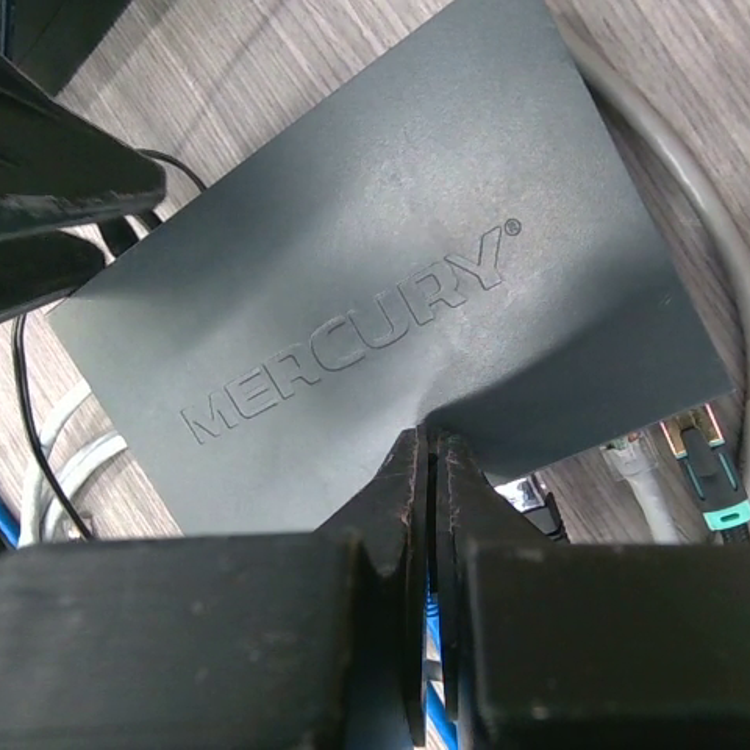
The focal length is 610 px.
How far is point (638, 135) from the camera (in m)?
0.148
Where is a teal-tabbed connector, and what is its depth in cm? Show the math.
Location: (692, 433)
Edge pixels: (688, 480), (733, 461)
Apparent span = √((733 − 688)² + (480 − 461)²) = 49 px
Physical span ≈ 1.1 cm
Distance from the camera = focal length × physical span ÷ apparent span = 610 × 1.1 ÷ 49 = 13.7 cm
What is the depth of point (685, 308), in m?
0.127
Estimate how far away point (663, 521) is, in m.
0.155
